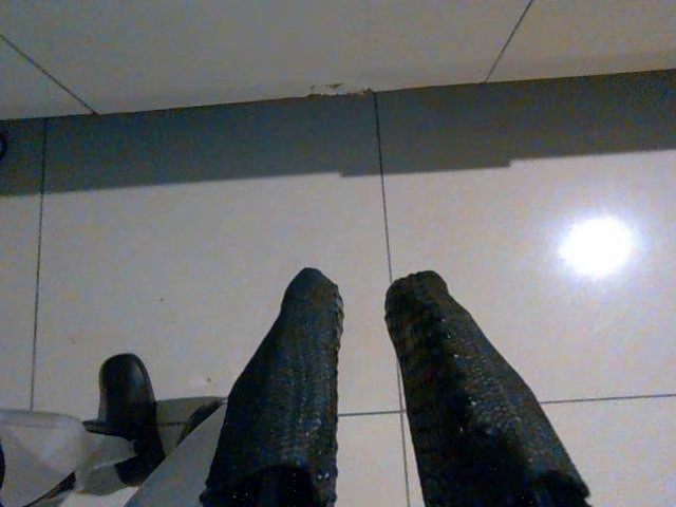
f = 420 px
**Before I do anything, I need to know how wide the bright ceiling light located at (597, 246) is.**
0.097m

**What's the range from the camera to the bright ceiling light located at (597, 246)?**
0.667m

